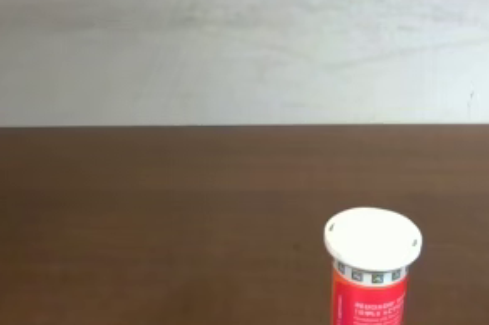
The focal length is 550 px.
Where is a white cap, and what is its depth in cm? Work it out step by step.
Pixel: (370, 237)
Endpoints: (325, 239), (421, 239)
Size in the image = 421 - 325 = 96 px
True size ≈ 3.2 cm
Depth = focal length * true size / size in the image = 550 * 3.2 / 96 = 18.3 cm
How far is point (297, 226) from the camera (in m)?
0.448
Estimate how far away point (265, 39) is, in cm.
58.4
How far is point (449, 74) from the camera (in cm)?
57.6
